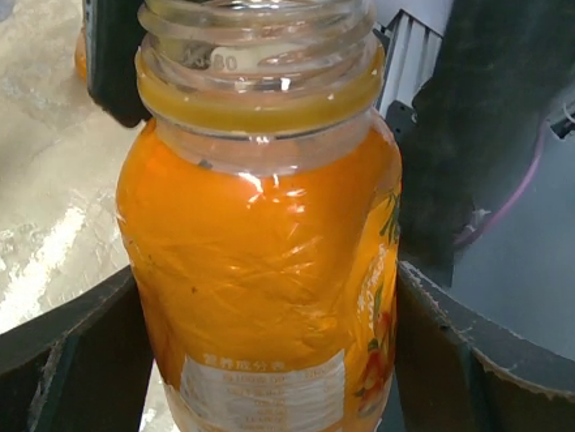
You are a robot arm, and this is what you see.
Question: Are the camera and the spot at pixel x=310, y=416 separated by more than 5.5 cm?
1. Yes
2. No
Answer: 1.

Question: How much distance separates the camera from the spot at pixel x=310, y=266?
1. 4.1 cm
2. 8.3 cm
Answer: 2.

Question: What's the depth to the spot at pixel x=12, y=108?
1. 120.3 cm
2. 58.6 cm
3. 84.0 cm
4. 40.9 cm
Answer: 4.

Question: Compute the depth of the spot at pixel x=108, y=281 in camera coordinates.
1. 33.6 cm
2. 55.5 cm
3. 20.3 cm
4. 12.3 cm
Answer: 4.

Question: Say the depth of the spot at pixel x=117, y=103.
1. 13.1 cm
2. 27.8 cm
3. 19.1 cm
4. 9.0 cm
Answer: 4.

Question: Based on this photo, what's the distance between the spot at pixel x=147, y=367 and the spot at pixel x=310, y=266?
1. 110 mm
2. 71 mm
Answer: 2.

